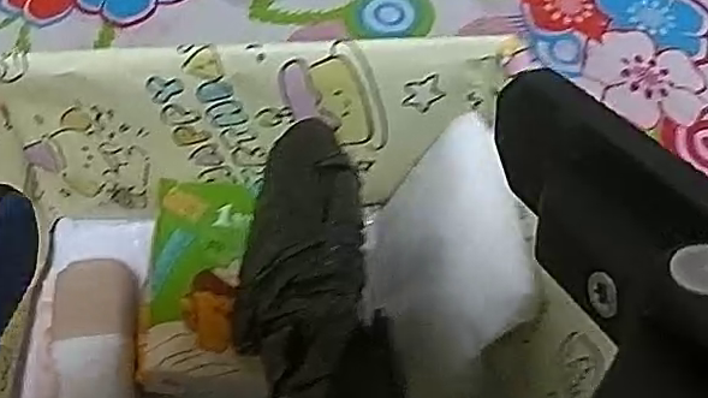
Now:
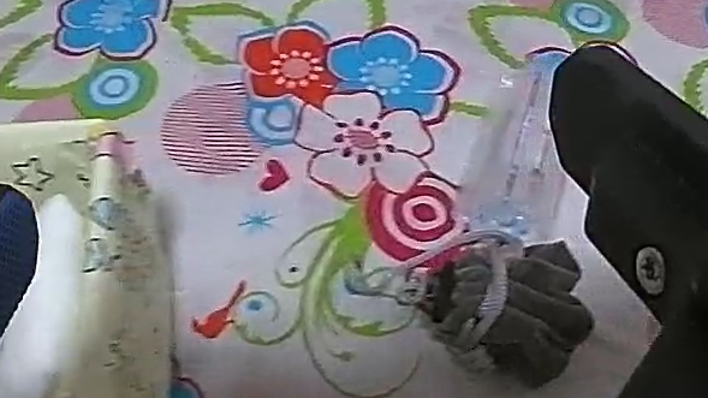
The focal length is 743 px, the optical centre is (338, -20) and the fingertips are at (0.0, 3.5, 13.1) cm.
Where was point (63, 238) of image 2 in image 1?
[483, 158]
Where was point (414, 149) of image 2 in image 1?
[691, 86]
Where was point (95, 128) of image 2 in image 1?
[502, 45]
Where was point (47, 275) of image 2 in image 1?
[475, 197]
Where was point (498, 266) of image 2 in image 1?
out of view
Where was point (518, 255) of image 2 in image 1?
out of view
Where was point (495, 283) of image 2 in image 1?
out of view
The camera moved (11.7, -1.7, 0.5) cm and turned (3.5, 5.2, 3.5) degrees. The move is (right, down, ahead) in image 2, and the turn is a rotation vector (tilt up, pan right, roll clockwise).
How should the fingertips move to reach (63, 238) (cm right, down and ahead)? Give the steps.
Match in image 1: (483, 158)
Lens distortion: too large to triangulate
Depth ≈ 21.2 cm
Right of the camera ≈ -8.7 cm
Down from the camera ≈ 8.1 cm
Offset = (right, down, depth) - fingertips = (-8.7, 8.1, 21.2) - (0.0, 3.5, 13.1) = (-8.7, 4.6, 8.1) cm
Between the fingers? no
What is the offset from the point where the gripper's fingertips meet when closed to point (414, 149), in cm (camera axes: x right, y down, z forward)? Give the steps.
Match in image 1: (691, 86)
Lens distortion: too large to triangulate
Depth ≈ 35.7 cm
Right of the camera ≈ 3.7 cm
Down from the camera ≈ 8.3 cm
Offset = (right, down, depth) - fingertips = (3.7, 8.3, 35.7) - (0.0, 3.5, 13.1) = (3.7, 4.8, 22.6) cm
Between the fingers? no
